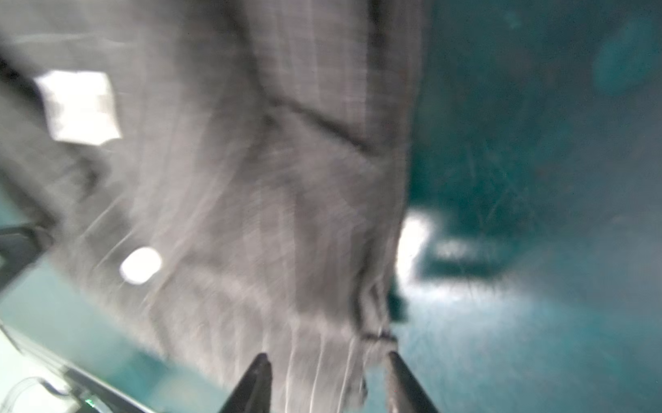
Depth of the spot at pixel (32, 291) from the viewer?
34.0 cm.
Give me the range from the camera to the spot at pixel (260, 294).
10.5 cm.
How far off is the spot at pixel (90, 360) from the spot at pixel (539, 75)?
53.8 cm.
